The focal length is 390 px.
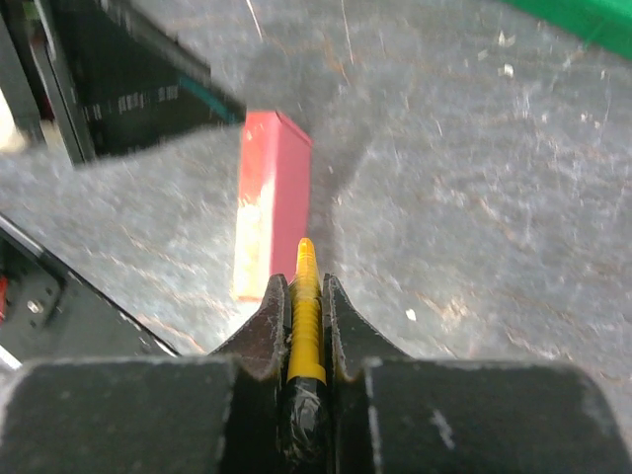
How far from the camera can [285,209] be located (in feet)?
0.904

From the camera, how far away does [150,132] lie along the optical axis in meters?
0.184

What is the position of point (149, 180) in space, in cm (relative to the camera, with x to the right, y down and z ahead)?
(-16.0, -5.6, 37.5)

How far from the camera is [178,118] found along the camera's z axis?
189mm

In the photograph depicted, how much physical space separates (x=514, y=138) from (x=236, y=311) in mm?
270

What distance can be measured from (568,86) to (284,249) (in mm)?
241

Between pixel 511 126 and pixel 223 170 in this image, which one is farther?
pixel 223 170

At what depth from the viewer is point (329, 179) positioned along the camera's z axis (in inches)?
12.92

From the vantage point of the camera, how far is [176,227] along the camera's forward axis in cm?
36.6

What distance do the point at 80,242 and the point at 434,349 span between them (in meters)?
0.358

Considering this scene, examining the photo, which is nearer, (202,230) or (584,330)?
(584,330)

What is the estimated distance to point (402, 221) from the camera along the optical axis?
1.024 ft

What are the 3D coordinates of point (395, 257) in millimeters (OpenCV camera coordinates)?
(66, 16, 313)

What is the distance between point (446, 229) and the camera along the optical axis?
30.3 centimetres

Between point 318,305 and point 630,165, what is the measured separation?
27.8 cm

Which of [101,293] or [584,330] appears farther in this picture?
[101,293]

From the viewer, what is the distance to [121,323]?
0.379m

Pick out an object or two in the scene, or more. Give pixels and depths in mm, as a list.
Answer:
- box (272, 193): 255 mm
